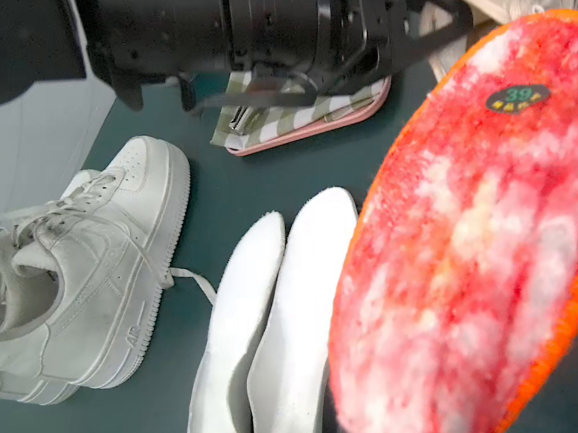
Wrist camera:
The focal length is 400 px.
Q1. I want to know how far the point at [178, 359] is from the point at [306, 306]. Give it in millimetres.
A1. 161mm

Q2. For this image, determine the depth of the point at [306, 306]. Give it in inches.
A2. 12in.

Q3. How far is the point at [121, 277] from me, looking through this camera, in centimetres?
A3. About 43cm from the camera.

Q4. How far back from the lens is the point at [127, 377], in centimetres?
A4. Around 44cm.

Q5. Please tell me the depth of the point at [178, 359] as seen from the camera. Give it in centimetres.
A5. 41cm, roughly.

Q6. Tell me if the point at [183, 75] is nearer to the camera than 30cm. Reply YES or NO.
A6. YES.

